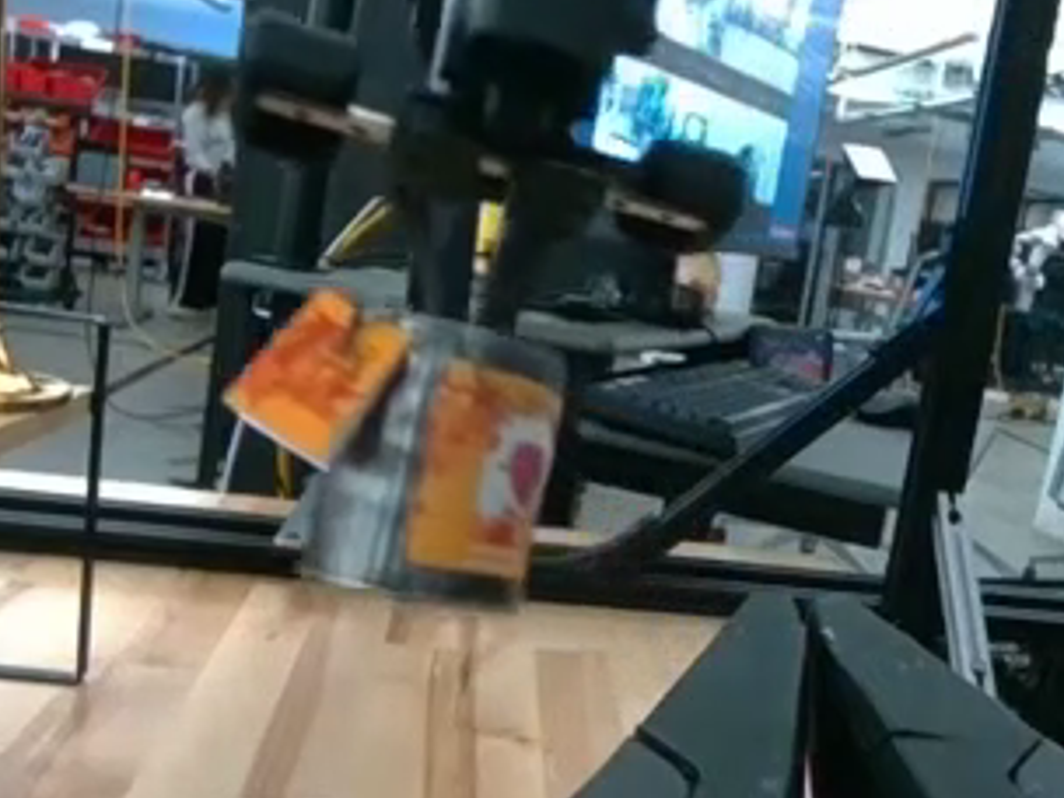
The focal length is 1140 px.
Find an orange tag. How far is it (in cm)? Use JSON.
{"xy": [309, 393], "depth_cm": 33.9}
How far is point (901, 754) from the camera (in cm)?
7.5
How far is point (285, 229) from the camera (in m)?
1.261
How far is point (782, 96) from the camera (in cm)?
141.5
